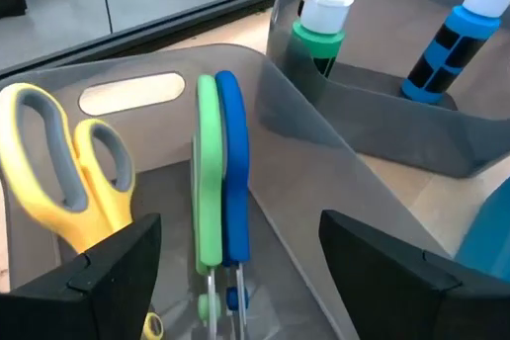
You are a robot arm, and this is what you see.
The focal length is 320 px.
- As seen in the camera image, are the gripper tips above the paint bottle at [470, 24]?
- no
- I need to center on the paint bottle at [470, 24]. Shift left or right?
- right
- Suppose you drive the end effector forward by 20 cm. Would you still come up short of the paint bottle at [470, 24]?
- no
